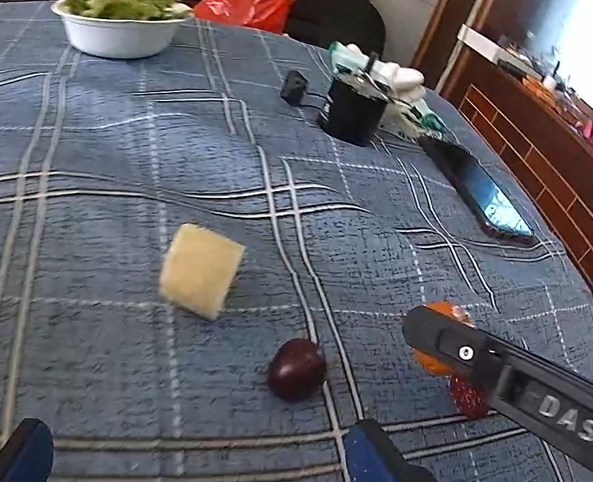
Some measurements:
camera-to-spot at pixel (427, 100) minus camera-to-spot at pixel (207, 156)? A rough figure will do. Reply in plain English. It's 32 cm deeper.
From the camera, how far is the spot at pixel (533, 369)? A rough figure will do. Reply in plain English. It's 10 cm away.
Is the spot at pixel (445, 306) further away from the camera than the spot at pixel (135, 201)? Reply YES or NO. NO.
Estimate, in the real 3D scene, the distance from the spot at pixel (533, 369) to the spot at pixel (327, 379). A rough figure will do. Reply in plain English. Around 11 cm, point to point.
Compute the depth of the spot at pixel (141, 186) in camera coordinates. A rough figure will do. Reply in plain English. 24 cm or so.
